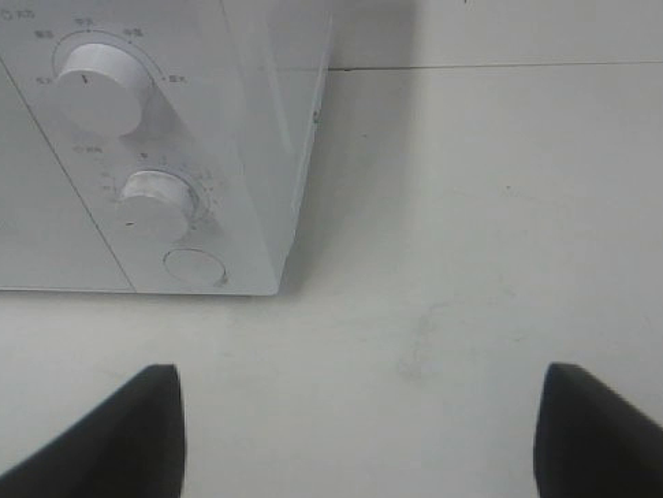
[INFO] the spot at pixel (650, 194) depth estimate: 0.461 m.
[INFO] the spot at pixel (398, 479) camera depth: 0.361 m.
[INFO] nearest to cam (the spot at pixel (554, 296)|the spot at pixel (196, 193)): The spot at pixel (196, 193).
